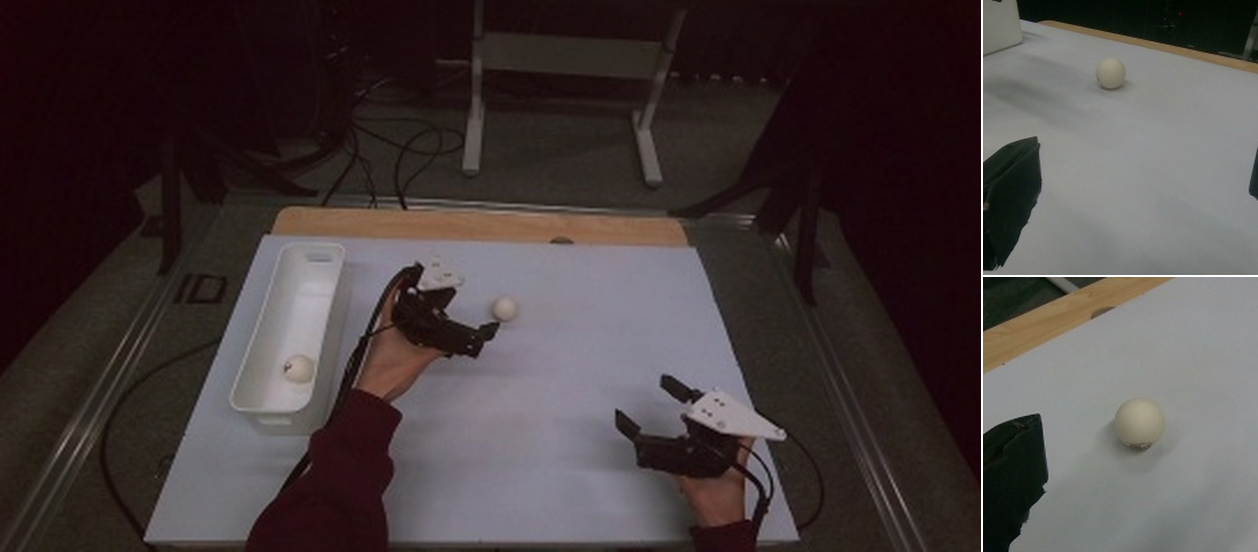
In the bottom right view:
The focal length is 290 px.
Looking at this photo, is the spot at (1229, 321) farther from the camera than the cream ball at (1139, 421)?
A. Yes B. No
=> A. Yes
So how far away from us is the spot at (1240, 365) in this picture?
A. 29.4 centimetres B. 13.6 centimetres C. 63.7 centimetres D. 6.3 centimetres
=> A. 29.4 centimetres
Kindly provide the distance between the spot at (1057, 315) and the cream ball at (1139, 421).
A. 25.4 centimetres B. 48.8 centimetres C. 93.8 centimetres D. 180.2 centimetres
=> A. 25.4 centimetres
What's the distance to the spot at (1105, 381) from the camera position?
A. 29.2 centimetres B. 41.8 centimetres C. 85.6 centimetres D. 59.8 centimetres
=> A. 29.2 centimetres
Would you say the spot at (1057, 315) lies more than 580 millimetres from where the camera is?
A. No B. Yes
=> A. No
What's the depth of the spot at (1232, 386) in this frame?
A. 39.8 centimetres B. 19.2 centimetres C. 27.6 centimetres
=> C. 27.6 centimetres
